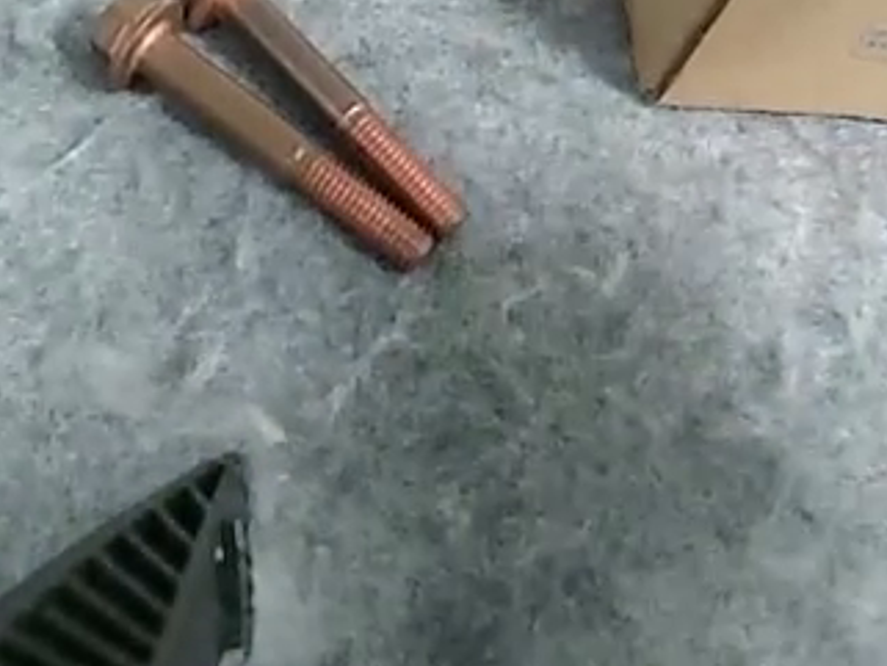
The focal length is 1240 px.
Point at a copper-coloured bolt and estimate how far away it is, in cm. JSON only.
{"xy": [142, 40], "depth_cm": 23.7}
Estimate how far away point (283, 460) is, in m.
0.211
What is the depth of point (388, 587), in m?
0.203
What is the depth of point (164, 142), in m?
0.240
